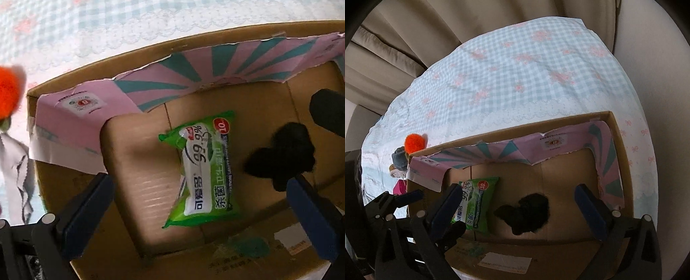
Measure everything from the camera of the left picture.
the surface at (275,139)/the green wipes pack located at (204,170) farther from lens	The surface at (275,139)
extra depth of the surface at (236,216) over the surface at (77,129)	3.1 cm
the surface at (279,171) vs the surface at (79,230) depth delta	10.4 cm
